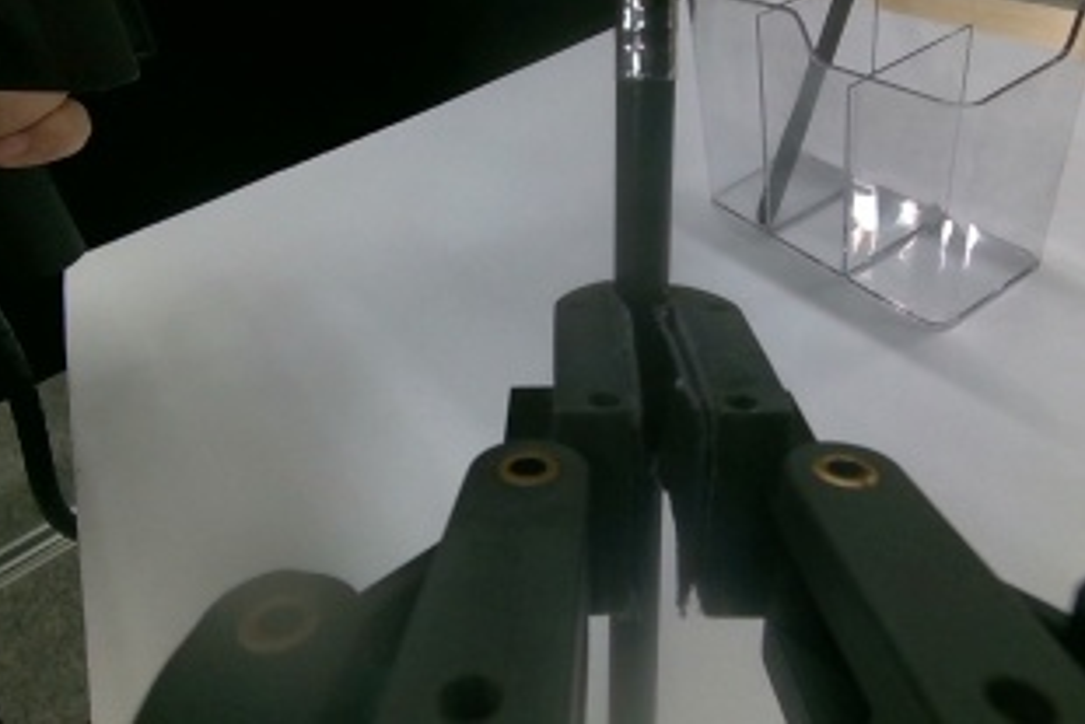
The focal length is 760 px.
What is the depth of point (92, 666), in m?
0.230
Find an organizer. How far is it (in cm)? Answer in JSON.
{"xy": [918, 148], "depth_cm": 22.8}
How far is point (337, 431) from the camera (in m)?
0.285
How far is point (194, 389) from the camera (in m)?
0.324
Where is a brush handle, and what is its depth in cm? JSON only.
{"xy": [638, 148], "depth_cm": 8.4}
